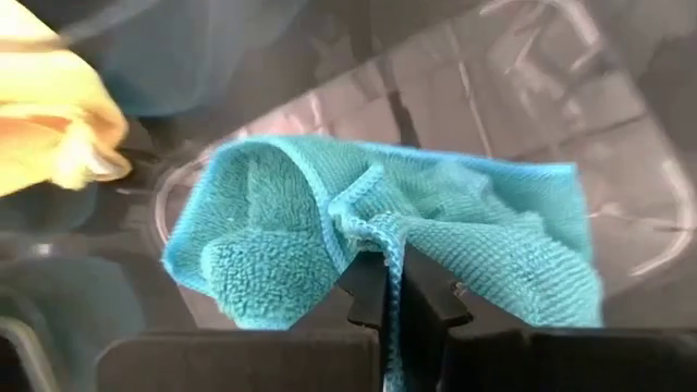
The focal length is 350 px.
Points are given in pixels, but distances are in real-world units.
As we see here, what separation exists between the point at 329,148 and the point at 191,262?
67 millimetres

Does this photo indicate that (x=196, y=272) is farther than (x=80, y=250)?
No

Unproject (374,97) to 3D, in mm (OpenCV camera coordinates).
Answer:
(11, -48, 166)

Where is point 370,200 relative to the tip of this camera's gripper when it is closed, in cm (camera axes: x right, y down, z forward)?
(-0.4, -1.9, 0.6)

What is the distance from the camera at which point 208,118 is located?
168mm

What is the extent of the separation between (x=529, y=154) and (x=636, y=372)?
0.466 ft

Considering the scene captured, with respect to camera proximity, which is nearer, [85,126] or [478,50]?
[85,126]

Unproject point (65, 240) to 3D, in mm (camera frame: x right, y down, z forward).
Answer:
(-136, 19, 166)

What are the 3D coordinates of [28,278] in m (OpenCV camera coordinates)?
(-0.153, 0.037, 0.166)

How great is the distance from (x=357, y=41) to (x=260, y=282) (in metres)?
0.12

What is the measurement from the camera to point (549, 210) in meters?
0.13

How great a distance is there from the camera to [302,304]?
107 mm

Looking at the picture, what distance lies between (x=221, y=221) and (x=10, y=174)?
0.295 feet

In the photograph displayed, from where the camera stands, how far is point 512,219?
0.13 m

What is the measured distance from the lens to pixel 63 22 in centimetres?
17.3

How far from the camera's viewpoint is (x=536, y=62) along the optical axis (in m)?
0.16

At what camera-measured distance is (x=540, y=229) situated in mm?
125

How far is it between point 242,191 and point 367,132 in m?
0.06

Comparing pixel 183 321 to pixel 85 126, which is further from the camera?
pixel 183 321

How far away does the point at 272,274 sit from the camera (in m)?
0.11

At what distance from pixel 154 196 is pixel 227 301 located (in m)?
0.09

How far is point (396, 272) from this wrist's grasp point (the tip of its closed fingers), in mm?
25

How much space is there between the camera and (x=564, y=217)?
131mm

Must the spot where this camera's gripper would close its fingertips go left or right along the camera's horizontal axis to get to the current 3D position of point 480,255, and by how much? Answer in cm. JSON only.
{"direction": "right", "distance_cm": 2.5}

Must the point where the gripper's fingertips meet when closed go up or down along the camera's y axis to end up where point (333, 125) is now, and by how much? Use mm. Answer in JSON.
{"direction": "up", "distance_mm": 54}
